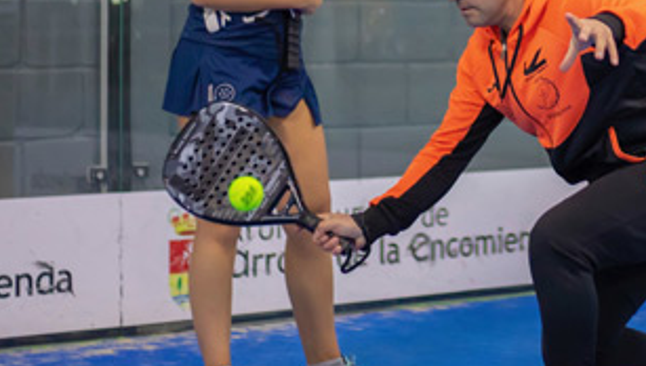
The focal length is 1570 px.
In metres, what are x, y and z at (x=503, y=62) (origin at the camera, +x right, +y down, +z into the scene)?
(0.39, -0.26, 3.41)

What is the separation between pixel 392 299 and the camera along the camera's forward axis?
223 inches

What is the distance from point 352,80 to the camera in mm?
5731

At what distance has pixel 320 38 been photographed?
223 inches

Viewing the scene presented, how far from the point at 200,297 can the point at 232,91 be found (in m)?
0.51

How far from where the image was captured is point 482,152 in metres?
6.10

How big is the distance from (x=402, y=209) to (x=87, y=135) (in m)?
1.96

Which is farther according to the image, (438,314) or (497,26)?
(438,314)

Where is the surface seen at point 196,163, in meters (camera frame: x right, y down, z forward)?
(-0.26, -0.04, 3.31)

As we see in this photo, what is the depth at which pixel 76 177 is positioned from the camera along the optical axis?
5.15m

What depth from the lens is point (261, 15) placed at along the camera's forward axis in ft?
12.8

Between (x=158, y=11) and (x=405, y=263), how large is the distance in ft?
4.19

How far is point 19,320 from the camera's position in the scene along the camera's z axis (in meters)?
4.90

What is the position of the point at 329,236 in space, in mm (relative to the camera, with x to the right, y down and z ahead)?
(13, 111, 3287)

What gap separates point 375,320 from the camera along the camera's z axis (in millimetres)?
5406

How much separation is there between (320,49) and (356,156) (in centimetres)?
42

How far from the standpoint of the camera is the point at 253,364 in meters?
4.67

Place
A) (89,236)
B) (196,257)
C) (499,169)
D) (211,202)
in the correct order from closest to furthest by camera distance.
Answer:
(211,202)
(196,257)
(89,236)
(499,169)

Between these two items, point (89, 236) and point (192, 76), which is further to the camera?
point (89, 236)

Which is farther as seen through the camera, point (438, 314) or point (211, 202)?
point (438, 314)

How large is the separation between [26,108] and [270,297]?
104 centimetres

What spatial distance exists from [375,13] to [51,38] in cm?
128

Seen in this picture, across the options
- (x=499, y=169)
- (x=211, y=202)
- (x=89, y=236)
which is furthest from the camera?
(x=499, y=169)
